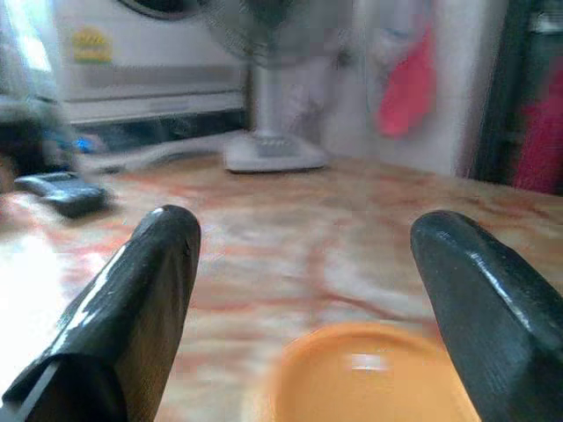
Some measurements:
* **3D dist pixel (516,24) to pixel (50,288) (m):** 0.977
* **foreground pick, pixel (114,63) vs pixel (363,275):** pixel (363,275)
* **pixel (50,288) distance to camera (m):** 0.351
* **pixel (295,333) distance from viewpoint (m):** 0.285
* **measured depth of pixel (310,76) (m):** 0.961
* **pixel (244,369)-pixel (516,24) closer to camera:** pixel (244,369)
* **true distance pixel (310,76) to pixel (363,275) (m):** 0.732
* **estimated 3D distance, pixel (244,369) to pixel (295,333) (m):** 0.052
